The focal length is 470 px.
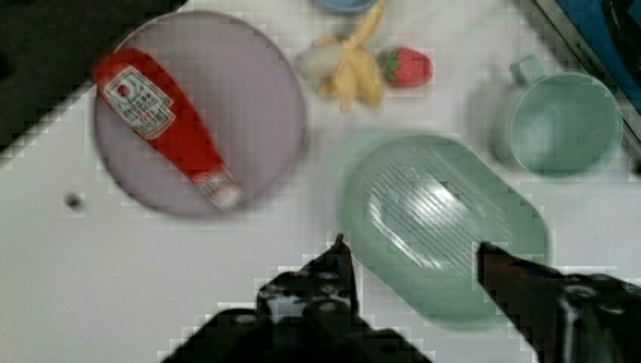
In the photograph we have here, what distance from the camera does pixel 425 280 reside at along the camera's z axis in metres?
0.534

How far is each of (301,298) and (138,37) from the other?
1.587ft

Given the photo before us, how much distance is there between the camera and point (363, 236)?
1.748 ft

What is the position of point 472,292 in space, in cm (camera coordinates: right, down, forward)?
(16.5, 13.2, 53.0)

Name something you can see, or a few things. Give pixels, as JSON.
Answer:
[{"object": "strainer", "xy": [445, 223]}]

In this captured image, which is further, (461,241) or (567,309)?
(461,241)

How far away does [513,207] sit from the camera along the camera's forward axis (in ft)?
1.746

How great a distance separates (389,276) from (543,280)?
1.328 ft

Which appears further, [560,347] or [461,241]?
[461,241]

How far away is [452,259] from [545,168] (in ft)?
0.487

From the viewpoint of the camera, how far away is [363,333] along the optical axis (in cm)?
9.1

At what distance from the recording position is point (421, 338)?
55.9 cm

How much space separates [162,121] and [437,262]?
0.340 metres

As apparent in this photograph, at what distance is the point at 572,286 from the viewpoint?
12.7cm

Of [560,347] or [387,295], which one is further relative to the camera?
[387,295]

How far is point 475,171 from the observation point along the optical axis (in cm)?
53.4

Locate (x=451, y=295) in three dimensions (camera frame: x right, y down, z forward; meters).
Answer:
(0.140, 0.135, 0.528)

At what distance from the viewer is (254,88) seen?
52.7cm
